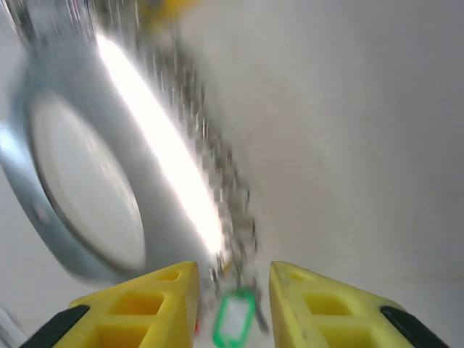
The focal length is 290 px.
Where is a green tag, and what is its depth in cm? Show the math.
Position in the image: (233, 325)
Endpoints: (218, 314), (251, 323)
Size in pixels = √((251 - 218)² + (323 - 314)²) = 34 px
Actual size ≈ 2.3 cm
Depth = focal length · actual size / size in pixels = 290 · 2.3 / 34 = 19.6 cm
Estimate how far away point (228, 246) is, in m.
0.18
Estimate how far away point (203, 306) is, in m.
0.19
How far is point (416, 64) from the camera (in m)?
0.16
